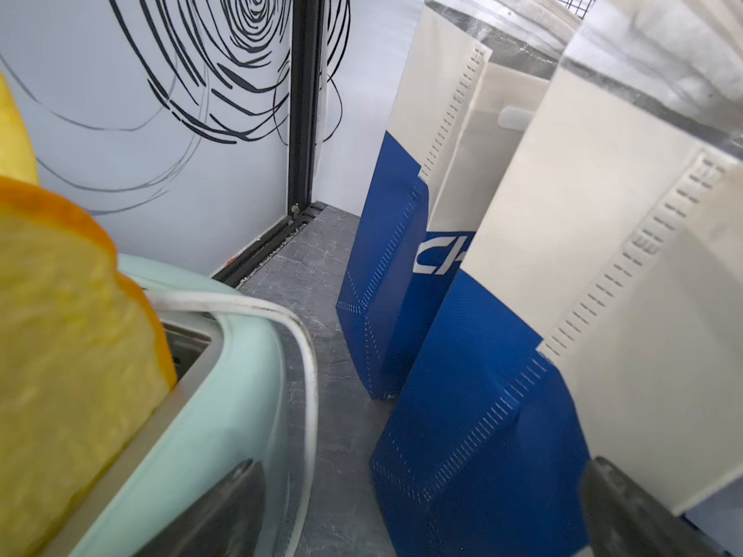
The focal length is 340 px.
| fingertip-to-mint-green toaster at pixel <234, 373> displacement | left 6.8 cm, then up 0.5 cm, then forward 3.4 cm |
